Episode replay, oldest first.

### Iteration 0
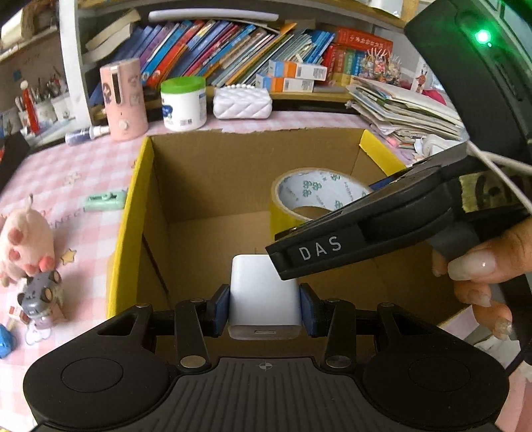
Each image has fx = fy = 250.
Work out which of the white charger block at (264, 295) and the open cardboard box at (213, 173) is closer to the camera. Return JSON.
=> {"answer": "white charger block"}
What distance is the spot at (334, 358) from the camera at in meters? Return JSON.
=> {"answer_m": 0.062}
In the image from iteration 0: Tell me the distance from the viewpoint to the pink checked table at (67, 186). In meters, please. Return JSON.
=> {"answer_m": 0.325}

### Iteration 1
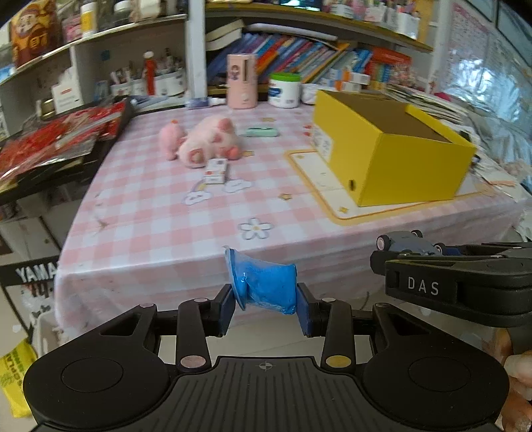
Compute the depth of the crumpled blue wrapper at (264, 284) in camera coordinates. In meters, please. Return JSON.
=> {"answer_m": 0.140}
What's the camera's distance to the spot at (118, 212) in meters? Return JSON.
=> {"answer_m": 0.316}
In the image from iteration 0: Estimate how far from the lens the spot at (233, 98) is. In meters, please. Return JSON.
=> {"answer_m": 0.470}
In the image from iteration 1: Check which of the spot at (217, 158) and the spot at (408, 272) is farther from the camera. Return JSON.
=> {"answer": "spot at (217, 158)"}

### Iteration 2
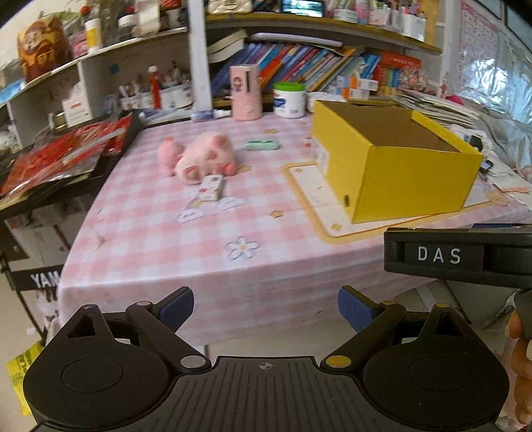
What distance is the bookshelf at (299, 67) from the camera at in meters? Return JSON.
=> {"answer_m": 0.726}
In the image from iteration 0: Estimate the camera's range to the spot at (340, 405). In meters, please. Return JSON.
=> {"answer_m": 0.044}
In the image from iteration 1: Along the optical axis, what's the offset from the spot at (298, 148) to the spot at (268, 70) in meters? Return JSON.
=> {"answer_m": 0.252}

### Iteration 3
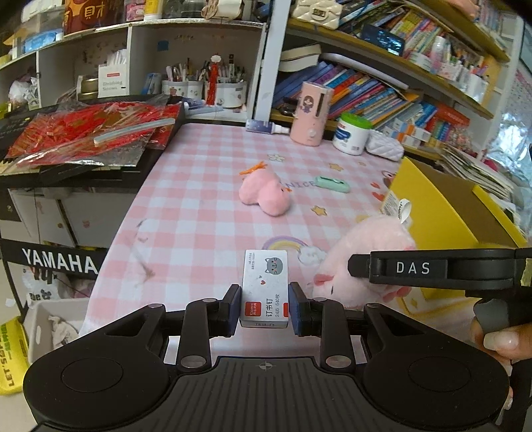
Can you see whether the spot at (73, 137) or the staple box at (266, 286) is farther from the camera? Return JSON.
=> {"answer": "spot at (73, 137)"}
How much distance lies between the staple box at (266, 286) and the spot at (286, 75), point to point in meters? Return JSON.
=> {"answer_m": 0.712}
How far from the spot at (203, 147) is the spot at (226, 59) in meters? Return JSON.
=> {"answer_m": 0.477}
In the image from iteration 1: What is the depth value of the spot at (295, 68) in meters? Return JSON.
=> {"answer_m": 0.751}
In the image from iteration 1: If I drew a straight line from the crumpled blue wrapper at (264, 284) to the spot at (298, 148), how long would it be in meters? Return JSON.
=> {"answer_m": 0.395}
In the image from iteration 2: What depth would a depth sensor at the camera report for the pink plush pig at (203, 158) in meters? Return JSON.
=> {"answer_m": 0.389}
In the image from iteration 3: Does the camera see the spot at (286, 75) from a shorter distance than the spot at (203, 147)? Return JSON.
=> {"answer": false}
